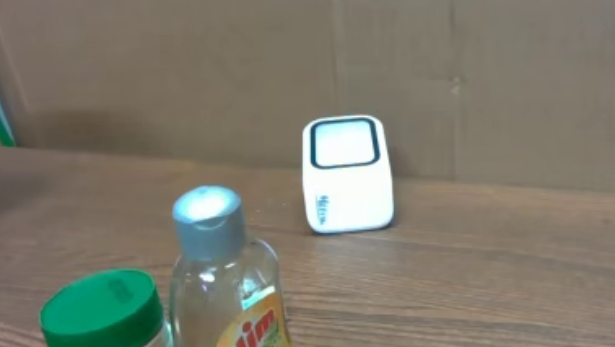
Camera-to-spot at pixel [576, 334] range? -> The estimated depth of the spot at pixel [576, 334] from the camera is 35.5 cm.
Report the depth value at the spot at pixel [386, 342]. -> In camera coordinates, the spot at pixel [386, 342] has a depth of 37.7 cm.
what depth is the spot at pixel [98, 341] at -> From the viewpoint of this photo, the spot at pixel [98, 341] is 30.1 cm away.
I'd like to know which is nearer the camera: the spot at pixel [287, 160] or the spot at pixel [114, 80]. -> Of the two, the spot at pixel [287, 160] and the spot at pixel [114, 80], the one nearest the camera is the spot at pixel [287, 160].
